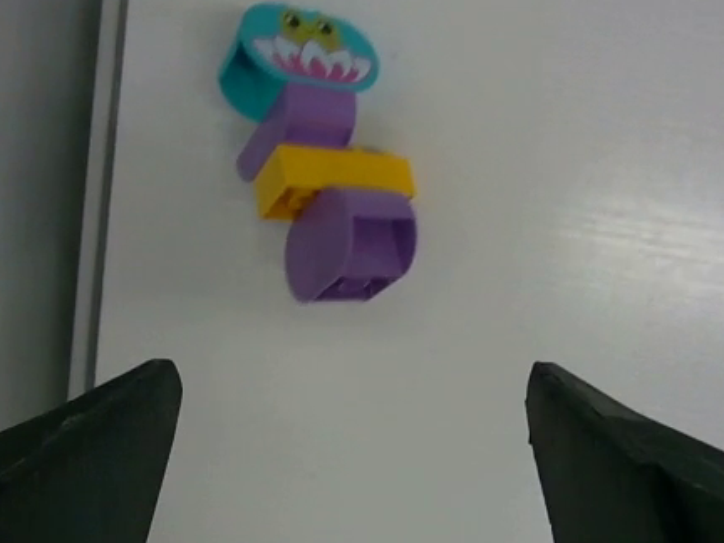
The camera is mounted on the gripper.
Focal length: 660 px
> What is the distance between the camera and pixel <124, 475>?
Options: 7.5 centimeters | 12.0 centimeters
12.0 centimeters
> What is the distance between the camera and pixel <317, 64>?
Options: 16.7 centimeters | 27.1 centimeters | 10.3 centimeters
27.1 centimeters
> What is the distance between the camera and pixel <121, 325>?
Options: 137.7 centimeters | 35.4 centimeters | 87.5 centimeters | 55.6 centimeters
35.4 centimeters
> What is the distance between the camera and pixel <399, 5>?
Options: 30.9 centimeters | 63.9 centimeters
30.9 centimeters
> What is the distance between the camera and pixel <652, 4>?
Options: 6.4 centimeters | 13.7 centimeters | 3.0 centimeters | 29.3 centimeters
29.3 centimeters
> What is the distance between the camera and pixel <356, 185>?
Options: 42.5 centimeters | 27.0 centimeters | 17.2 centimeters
27.0 centimeters
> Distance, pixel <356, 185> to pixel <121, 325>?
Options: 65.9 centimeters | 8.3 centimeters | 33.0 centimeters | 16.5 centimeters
16.5 centimeters
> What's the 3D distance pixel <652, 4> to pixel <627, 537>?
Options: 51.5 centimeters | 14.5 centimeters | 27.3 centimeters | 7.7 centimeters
27.3 centimeters
